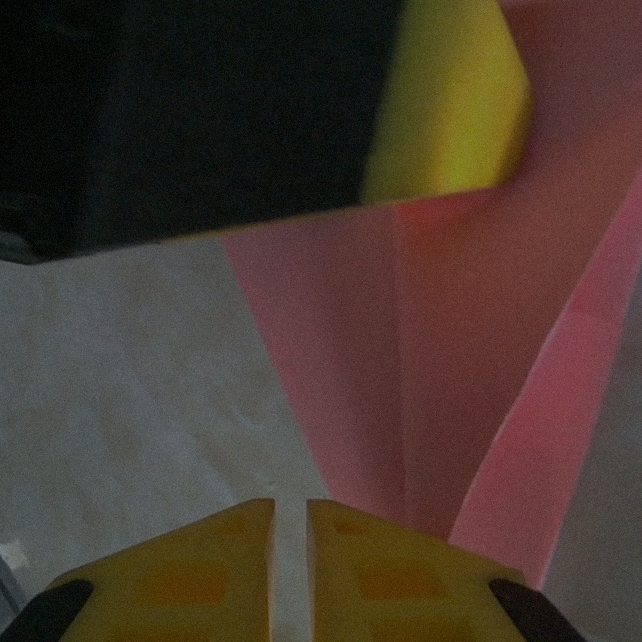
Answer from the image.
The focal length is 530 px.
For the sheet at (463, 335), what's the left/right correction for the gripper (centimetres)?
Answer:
It's 3.2 centimeters to the right.
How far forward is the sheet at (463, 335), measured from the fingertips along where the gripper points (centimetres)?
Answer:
1.9 centimeters forward.
